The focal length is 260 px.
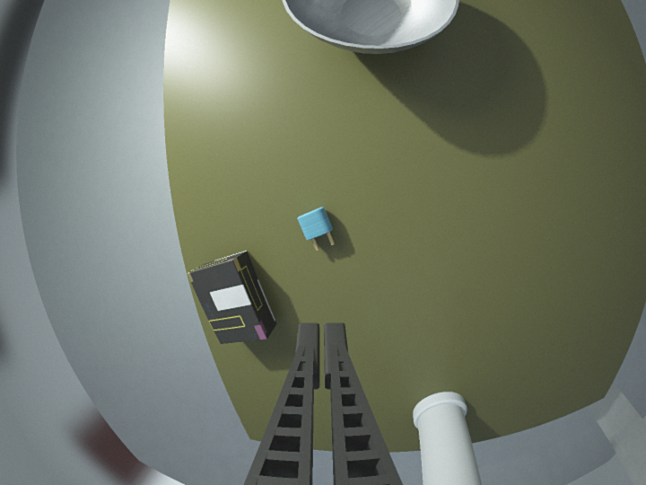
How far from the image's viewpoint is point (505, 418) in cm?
32.7

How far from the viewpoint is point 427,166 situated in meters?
0.263

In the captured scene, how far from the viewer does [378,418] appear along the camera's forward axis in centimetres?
36.5

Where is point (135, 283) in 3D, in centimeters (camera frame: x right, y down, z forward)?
(-131.0, 28.6, 148.4)

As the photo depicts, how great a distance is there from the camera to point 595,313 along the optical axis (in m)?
0.252

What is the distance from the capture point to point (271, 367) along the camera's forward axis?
37.1 centimetres

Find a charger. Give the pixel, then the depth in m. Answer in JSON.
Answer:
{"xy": [316, 225], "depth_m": 0.282}

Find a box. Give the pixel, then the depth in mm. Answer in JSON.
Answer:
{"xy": [233, 299], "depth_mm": 302}

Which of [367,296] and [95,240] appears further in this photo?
[95,240]

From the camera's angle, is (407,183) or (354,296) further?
(354,296)

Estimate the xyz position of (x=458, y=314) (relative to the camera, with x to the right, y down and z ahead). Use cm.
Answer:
(17.4, 9.3, 29.7)

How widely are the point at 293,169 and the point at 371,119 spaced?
105 millimetres

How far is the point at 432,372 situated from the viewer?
0.325 m

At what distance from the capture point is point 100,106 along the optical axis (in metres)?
1.213

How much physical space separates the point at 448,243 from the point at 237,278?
0.820ft

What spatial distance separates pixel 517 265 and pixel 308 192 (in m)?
0.279

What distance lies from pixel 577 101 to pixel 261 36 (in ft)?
1.419

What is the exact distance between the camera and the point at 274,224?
0.311m
